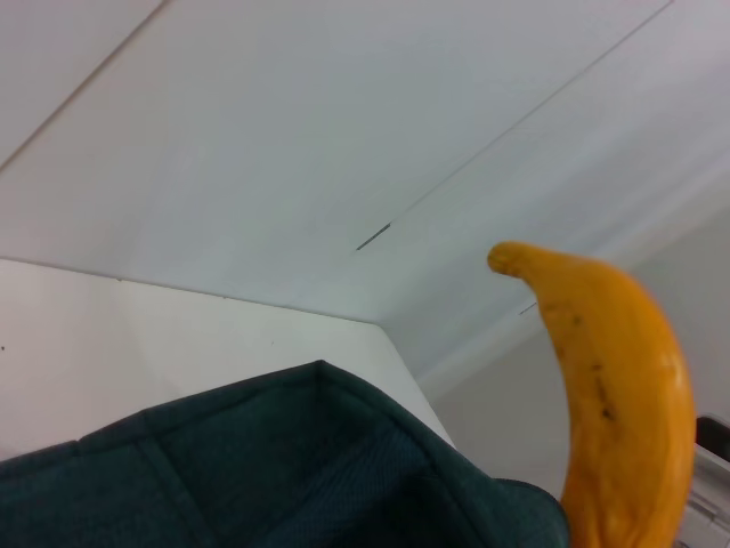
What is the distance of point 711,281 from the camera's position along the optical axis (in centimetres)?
134.1

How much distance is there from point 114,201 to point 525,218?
20.84 inches

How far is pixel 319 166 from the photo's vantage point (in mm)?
513

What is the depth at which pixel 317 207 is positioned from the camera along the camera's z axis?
56.5 centimetres

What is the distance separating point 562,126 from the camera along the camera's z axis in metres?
0.653

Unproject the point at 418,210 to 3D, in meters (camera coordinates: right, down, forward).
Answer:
(0.058, -0.064, 0.665)

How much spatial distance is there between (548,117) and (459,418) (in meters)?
1.000

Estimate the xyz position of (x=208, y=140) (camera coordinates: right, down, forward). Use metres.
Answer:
(-0.092, -0.084, 0.429)

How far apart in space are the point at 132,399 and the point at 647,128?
60.8 centimetres

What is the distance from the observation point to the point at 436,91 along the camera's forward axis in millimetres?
502

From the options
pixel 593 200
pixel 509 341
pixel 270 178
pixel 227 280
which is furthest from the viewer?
pixel 509 341

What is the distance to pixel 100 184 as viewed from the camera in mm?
418

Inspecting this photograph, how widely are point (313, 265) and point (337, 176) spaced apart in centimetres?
14.4

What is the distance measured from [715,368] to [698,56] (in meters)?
0.856

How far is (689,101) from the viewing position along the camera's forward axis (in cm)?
75.5

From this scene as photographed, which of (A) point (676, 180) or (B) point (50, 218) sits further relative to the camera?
(A) point (676, 180)

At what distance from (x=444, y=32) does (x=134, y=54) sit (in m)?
0.200

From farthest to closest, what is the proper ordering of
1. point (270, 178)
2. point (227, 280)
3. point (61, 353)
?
point (227, 280), point (270, 178), point (61, 353)

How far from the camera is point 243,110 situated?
421 mm

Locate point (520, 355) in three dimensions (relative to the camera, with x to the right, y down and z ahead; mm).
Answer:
(342, 165, 1461)

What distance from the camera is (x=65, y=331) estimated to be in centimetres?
43.5

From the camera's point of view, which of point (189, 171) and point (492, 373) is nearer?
point (189, 171)

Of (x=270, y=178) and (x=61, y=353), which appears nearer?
(x=61, y=353)
